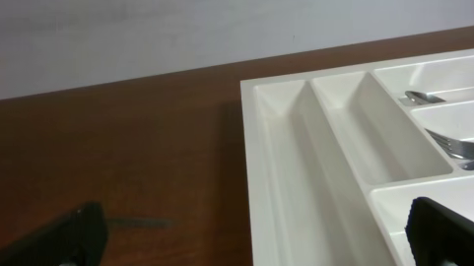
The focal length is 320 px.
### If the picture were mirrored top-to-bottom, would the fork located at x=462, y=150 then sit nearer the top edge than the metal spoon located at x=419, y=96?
yes

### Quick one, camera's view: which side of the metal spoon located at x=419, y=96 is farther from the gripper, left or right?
right

